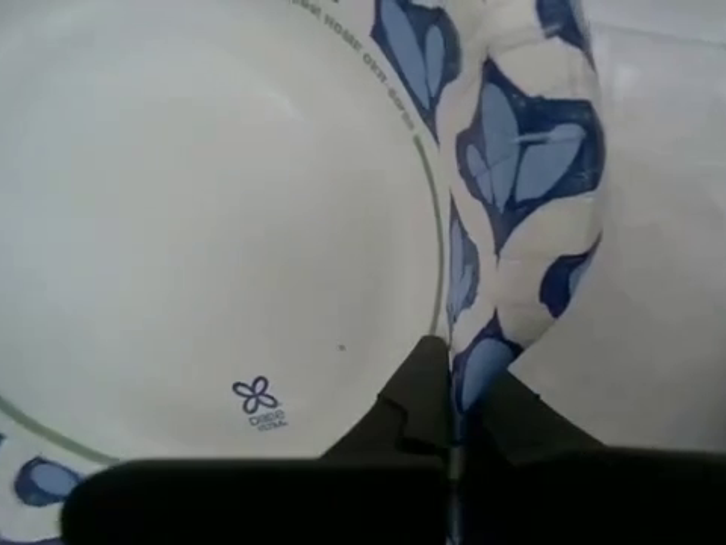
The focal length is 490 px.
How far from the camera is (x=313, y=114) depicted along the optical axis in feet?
0.412

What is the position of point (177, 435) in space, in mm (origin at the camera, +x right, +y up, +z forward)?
(-57, -50, 155)

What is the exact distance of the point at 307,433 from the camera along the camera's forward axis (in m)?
0.149

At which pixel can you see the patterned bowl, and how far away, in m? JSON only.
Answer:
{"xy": [176, 227], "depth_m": 0.134}

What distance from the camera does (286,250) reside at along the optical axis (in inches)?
5.29

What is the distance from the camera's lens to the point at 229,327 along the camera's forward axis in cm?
14.2

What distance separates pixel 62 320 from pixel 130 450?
0.148ft

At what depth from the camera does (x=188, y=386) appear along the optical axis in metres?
0.150

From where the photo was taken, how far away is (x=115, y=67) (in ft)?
0.405

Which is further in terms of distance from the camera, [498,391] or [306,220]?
[306,220]

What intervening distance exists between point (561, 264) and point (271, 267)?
0.268ft

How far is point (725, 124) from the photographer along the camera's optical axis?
0.319 feet

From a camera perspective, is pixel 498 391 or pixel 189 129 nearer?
pixel 498 391

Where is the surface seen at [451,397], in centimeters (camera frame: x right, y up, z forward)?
(1.5, -2.1, 8.1)

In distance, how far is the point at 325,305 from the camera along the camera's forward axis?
138 mm

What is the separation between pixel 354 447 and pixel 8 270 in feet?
0.407

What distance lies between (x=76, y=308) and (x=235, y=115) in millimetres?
71
